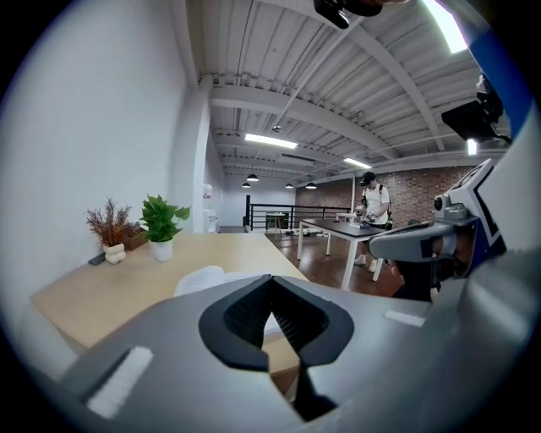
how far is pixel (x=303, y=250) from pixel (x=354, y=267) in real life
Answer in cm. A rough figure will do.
113 cm
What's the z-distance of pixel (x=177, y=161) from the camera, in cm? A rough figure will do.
128 cm
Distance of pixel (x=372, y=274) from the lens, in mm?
1576 mm
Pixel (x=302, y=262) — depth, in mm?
2151 mm
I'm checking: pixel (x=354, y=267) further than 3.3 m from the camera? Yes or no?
no
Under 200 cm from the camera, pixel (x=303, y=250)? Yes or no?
no
